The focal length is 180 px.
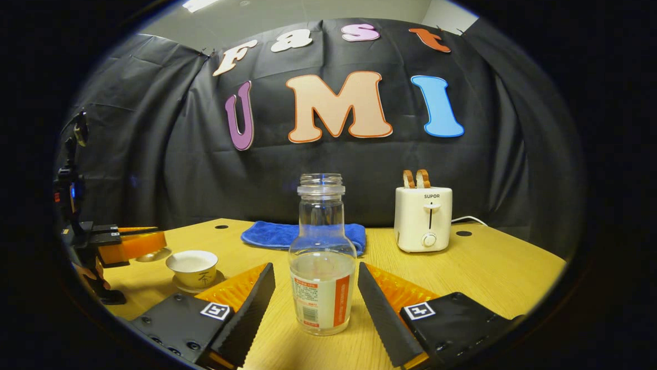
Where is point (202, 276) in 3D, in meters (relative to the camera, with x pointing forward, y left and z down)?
(0.172, 0.178, 0.147)

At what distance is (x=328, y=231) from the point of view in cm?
13.1

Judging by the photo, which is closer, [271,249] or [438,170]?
[271,249]

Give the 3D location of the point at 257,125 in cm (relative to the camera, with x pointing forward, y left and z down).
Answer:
(64.9, 28.5, -27.5)

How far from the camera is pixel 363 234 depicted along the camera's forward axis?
44.1 centimetres

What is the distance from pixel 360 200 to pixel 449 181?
329mm

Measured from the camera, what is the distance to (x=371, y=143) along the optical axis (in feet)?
1.839

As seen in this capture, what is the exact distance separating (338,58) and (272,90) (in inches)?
12.72

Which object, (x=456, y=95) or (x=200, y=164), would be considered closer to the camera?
(x=456, y=95)

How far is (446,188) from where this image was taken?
1.074 feet

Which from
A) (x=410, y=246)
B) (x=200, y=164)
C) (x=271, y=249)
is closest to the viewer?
(x=410, y=246)

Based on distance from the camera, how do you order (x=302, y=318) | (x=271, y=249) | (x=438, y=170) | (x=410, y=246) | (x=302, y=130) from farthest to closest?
(x=302, y=130) > (x=438, y=170) > (x=271, y=249) > (x=410, y=246) > (x=302, y=318)

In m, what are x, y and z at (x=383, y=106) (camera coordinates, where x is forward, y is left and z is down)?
(0.543, -0.191, -0.306)

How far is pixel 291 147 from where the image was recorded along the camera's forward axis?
0.622m

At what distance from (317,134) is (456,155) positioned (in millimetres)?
501

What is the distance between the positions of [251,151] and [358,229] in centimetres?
52.3

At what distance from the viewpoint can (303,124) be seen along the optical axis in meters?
0.598

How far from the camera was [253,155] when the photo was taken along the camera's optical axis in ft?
2.166

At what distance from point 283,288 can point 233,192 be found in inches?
23.41

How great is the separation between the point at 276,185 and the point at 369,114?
446mm

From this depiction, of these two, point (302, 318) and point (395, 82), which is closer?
point (302, 318)

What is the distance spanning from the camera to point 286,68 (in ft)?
2.034

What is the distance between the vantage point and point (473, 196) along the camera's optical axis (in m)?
0.494
